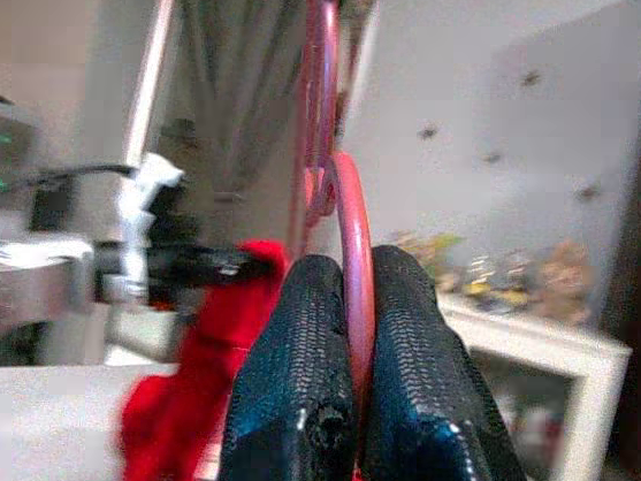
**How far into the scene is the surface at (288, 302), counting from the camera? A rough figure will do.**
7 cm

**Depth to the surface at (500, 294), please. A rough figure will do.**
132 cm

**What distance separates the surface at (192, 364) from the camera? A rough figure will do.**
44 cm

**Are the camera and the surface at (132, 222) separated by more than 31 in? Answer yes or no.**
no

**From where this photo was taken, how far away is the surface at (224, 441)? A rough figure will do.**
6 cm

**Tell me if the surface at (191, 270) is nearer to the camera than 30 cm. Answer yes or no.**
no

